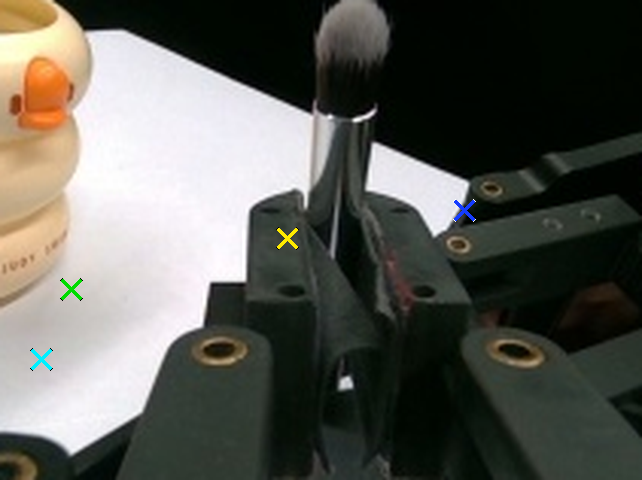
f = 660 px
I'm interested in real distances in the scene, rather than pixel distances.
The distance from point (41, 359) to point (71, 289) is 40 millimeters.
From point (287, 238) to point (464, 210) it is 75 millimeters.
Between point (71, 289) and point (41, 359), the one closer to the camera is point (41, 359).
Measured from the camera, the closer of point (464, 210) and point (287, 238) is point (287, 238).
